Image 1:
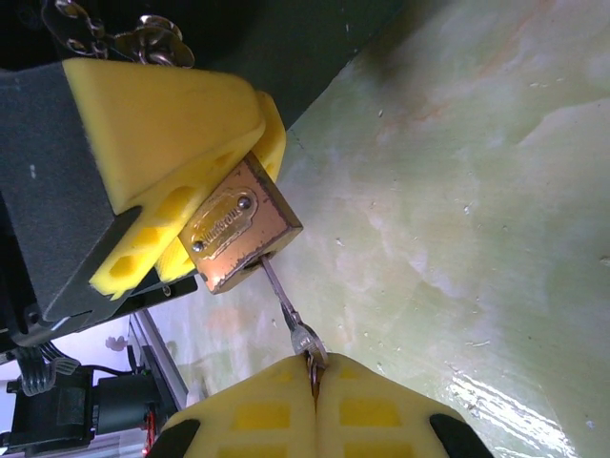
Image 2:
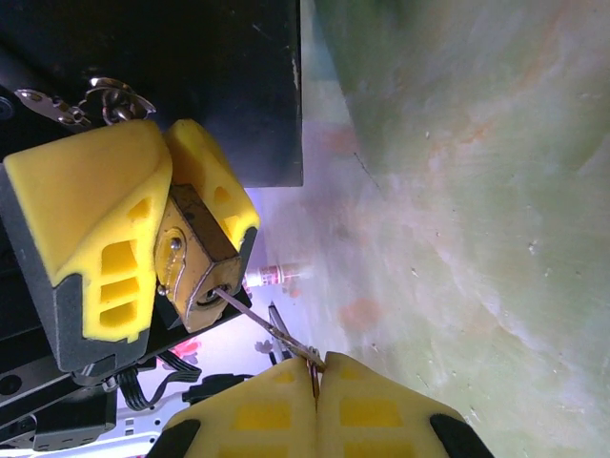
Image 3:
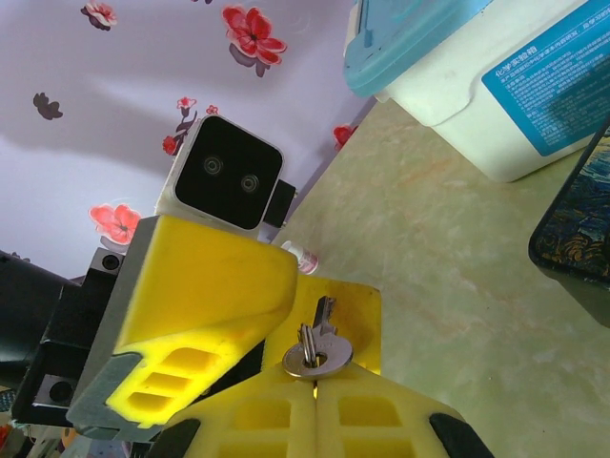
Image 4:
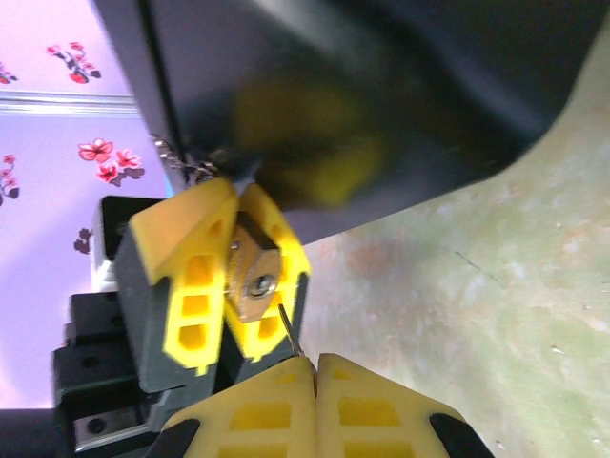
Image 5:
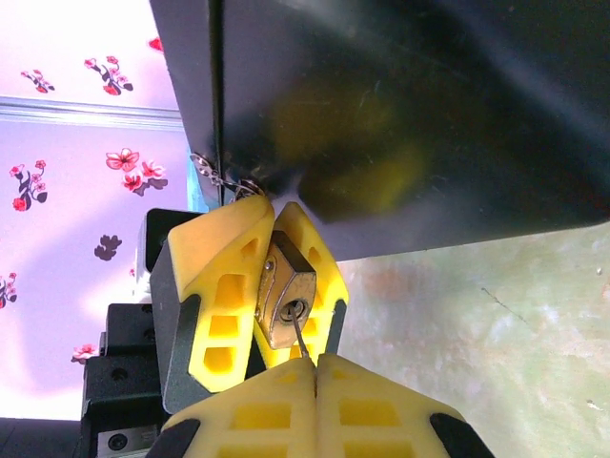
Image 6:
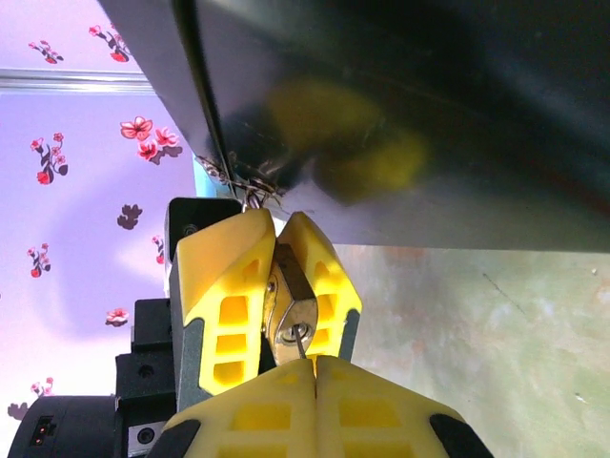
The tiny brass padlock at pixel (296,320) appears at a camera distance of 4 in.
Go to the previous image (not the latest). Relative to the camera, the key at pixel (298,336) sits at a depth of 4 in.
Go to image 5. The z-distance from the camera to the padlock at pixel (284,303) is 4 in.
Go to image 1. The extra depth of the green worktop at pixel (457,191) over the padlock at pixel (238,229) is 1 in.
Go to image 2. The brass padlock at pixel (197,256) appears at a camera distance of 3 in.
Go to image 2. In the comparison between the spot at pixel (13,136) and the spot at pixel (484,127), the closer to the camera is the spot at pixel (484,127).
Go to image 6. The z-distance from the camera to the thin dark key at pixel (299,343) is 4 in.
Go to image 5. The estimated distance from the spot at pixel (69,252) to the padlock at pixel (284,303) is 31 in.
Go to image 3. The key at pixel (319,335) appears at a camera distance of 4 in.
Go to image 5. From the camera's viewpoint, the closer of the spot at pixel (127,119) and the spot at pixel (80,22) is the spot at pixel (80,22).
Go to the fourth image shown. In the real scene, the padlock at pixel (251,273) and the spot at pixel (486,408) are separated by 7 in, point to point.
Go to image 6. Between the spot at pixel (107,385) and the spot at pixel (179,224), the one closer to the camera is the spot at pixel (179,224).
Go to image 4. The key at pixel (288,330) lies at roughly 6 in from the camera.
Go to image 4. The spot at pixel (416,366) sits 11 in from the camera.
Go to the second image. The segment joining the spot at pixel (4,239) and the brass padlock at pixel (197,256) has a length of 4 in.
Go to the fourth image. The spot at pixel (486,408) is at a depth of 8 in.
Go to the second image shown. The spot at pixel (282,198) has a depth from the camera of 18 in.
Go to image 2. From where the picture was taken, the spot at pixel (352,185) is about 8 in away.
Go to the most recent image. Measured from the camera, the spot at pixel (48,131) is 31 in away.
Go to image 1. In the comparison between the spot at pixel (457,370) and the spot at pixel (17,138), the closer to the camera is the spot at pixel (17,138).
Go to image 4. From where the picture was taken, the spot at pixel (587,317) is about 6 in away.
